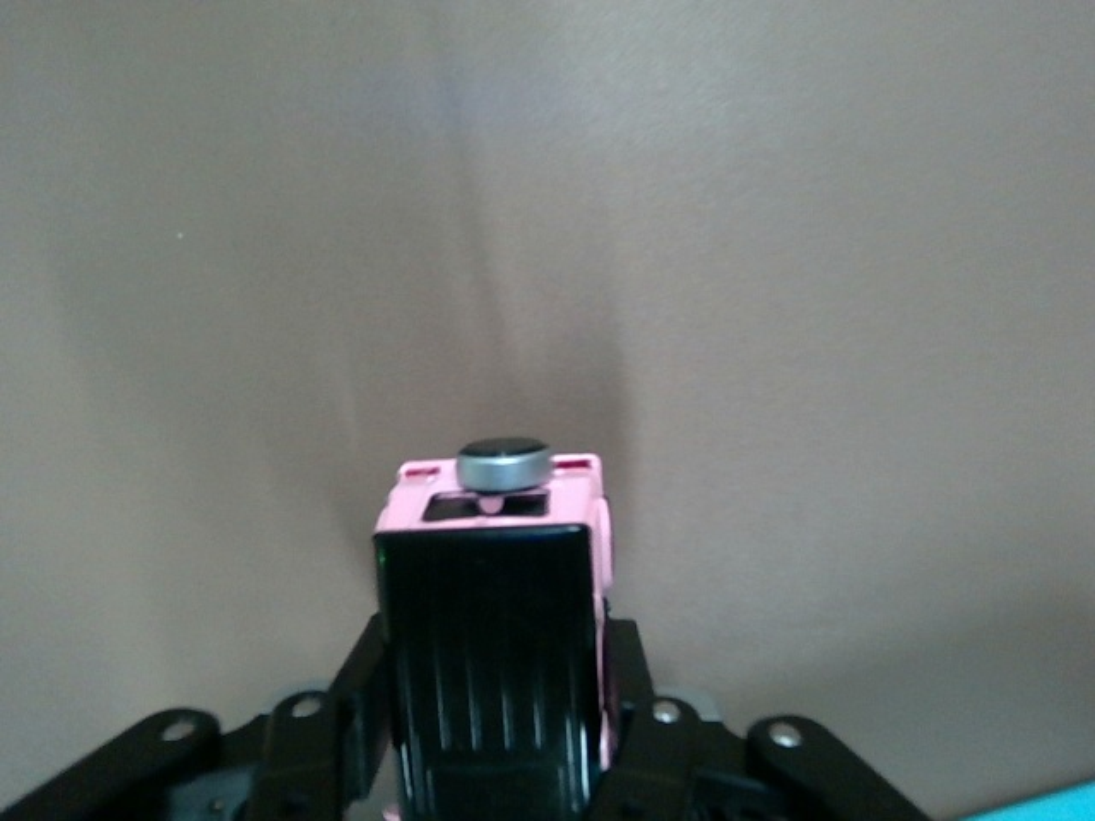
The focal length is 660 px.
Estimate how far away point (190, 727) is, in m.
0.109
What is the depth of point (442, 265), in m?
0.173
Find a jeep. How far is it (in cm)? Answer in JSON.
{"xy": [493, 642], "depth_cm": 12.7}
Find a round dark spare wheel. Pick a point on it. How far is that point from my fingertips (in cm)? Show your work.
Where the fingertips would meet: pixel (507, 654), depth: about 16.4 cm
Round dark spare wheel: pixel (505, 459), depth: about 13.5 cm
Forward = object depth - fingertip depth = 13.5 - 16.4 = -2.9 cm
Right of the fingertips: about 0.1 cm
Down from the fingertips: about -5.0 cm
Distance = sqrt(forward^2 + right^2 + down^2) = sqrt((-2.9)^2 + 0.1^2 + (-5.0)^2) = 5.8 cm
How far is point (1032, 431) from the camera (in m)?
0.178
